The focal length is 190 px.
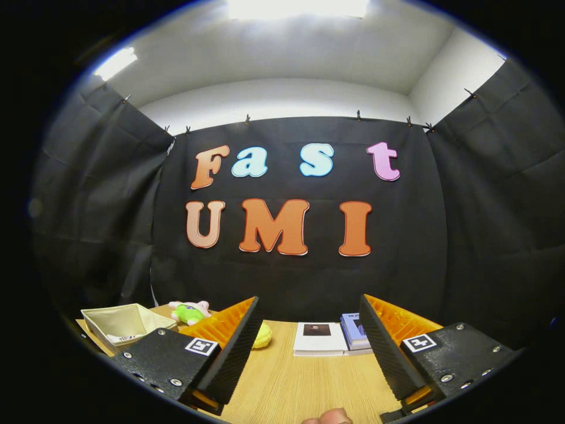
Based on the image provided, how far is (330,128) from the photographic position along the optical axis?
1040 mm

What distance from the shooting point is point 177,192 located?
3.910 ft

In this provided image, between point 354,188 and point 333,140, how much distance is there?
360 millimetres

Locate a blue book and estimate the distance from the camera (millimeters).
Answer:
(353, 330), 462 millimeters

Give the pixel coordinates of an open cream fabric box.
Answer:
(125, 324)

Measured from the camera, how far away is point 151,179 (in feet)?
3.912

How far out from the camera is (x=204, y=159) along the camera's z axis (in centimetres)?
122.6

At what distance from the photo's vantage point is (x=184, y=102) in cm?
212.3

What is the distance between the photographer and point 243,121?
4.123ft

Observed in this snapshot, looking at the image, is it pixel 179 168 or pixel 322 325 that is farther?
pixel 179 168

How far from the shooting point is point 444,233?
70.2 cm

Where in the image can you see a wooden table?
(293, 383)

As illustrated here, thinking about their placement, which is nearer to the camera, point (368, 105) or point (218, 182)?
point (218, 182)

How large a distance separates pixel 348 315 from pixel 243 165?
1.028m

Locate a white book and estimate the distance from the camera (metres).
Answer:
[319,338], 0.502 metres

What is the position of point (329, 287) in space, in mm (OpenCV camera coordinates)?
(207, 401, 809)

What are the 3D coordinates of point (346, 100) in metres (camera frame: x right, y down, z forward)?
(0.677, -1.506, 1.802)

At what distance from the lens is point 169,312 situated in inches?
26.85

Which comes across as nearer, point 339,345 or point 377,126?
point 339,345

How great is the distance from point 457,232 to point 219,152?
1494 millimetres

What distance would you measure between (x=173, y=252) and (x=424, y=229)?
56.37 inches
